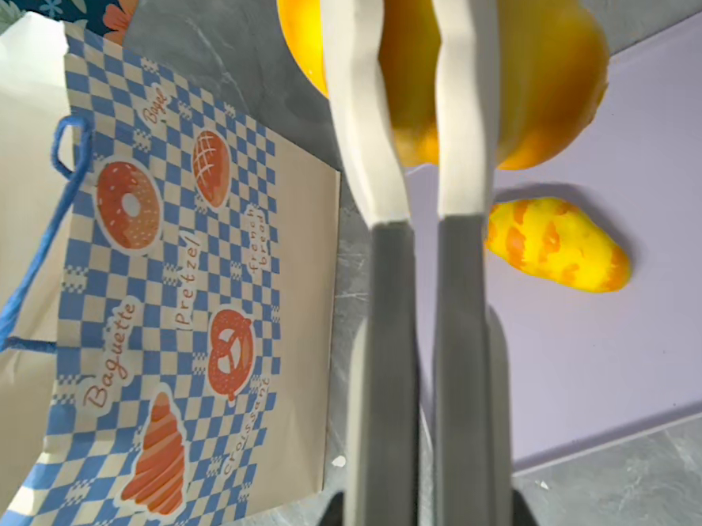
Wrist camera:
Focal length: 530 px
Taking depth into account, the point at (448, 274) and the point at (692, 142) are 41.0 centimetres apart.
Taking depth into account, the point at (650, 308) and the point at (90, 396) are 36.4 centimetres apart.
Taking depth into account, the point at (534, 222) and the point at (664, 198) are 10.6 centimetres apart.
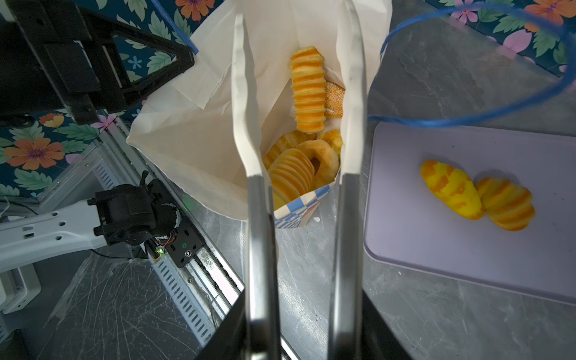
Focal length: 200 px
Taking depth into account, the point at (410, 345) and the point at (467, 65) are 53.7 centimetres apart.
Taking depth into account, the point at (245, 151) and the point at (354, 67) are 5.7 centimetres apart.
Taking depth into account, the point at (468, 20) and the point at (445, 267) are 51.9 centimetres apart.
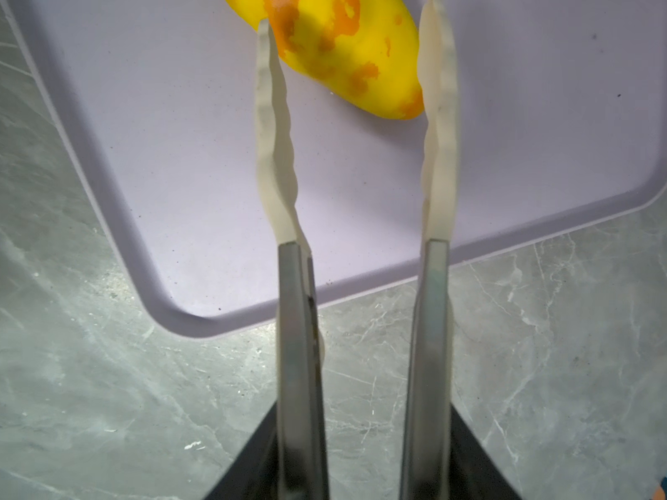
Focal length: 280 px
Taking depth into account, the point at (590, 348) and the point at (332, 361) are 23.1 centimetres apart.
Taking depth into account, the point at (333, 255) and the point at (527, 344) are 18.3 centimetres apart.
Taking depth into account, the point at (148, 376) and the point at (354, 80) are 21.9 centimetres apart.
